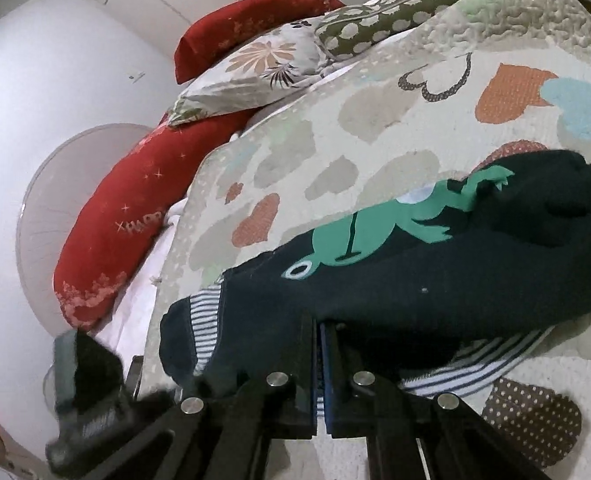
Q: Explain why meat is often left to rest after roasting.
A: Resting lets the juices settle back into the meat so it stays moist when sliced.
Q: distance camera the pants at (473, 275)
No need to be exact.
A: 106mm
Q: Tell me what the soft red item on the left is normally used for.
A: Resting or supporting the head
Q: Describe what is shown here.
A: A black gripper is positioned over a dark garment with a green animal design, lying on a heart-patterned quilt with several pillows behind it.
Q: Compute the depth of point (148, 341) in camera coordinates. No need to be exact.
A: 417mm
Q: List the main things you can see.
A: Dark garment, quilt, pillows, black gripper
